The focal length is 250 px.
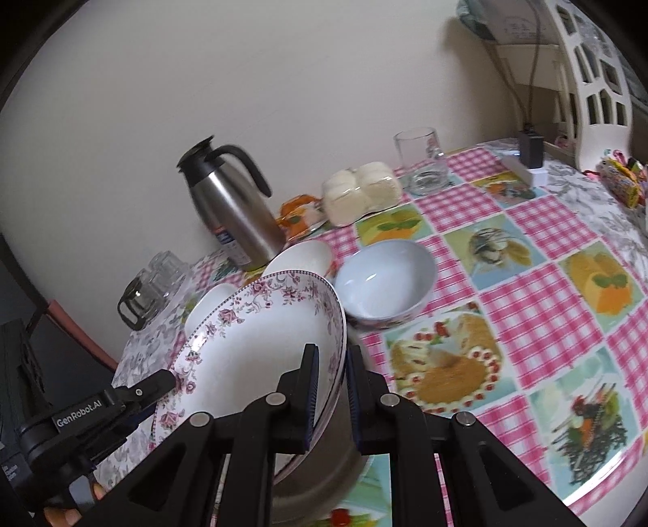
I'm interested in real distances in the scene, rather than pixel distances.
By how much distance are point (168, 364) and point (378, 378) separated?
48.3 cm

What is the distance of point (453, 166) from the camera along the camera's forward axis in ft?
1.49

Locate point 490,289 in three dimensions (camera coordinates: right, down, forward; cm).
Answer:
(18.7, 0.4, 24.4)

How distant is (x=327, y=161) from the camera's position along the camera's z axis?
0.55 meters

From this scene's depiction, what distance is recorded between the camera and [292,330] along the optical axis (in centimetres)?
18.6

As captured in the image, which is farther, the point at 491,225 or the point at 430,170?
the point at 430,170

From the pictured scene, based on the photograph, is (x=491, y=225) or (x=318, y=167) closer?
(x=491, y=225)

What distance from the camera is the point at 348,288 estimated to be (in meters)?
0.29

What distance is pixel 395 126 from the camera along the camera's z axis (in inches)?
19.58

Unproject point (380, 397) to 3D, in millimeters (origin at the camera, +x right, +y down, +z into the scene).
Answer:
(18, 37, 76)

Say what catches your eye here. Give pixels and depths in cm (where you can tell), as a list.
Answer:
- pale round bowl (385, 280): 29.8 cm
- charger (531, 150)
- glass mug (421, 162)
- white rack (587, 89)
- plate (259, 349): 19.7 cm

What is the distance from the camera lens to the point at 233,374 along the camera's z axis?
0.642 ft

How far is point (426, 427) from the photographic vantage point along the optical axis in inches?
2.38

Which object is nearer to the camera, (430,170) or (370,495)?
(370,495)

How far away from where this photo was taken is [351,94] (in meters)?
0.45

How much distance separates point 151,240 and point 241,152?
524 mm

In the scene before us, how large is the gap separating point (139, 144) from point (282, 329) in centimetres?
69.5

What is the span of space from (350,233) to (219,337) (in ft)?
0.95
